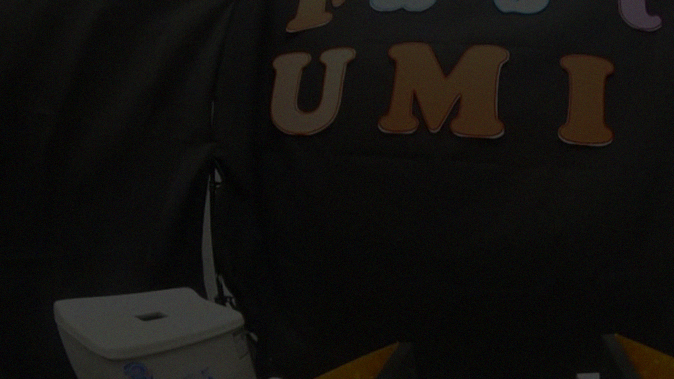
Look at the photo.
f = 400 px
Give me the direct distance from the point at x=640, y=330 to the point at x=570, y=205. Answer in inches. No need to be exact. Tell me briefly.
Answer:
Just about 21 inches.
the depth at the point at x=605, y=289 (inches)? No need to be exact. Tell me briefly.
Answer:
It's 37 inches away.
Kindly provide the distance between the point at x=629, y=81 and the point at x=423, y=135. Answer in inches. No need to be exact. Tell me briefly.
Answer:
I'd say 27 inches.
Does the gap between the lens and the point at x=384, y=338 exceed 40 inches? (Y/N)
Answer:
Y.
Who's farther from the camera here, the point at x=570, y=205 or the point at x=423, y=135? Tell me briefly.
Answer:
The point at x=423, y=135 is the more distant one.
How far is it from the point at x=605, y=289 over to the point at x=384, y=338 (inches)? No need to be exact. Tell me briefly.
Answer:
Best guess: 30 inches.
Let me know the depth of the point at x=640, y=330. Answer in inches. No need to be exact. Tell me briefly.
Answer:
35 inches.
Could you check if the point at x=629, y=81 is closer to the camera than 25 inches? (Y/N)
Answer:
N.
